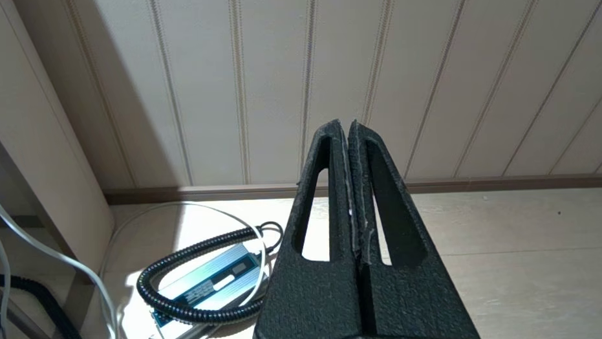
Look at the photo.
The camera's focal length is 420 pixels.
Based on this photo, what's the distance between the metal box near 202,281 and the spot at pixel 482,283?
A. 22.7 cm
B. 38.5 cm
B.
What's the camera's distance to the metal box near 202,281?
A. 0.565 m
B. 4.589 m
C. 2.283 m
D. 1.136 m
A.
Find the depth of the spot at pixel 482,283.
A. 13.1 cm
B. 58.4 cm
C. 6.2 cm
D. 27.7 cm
B.
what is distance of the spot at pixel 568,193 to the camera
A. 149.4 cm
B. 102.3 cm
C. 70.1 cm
C.
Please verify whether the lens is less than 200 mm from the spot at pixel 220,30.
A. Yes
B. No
B.
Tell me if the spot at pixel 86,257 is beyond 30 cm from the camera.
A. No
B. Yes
B.
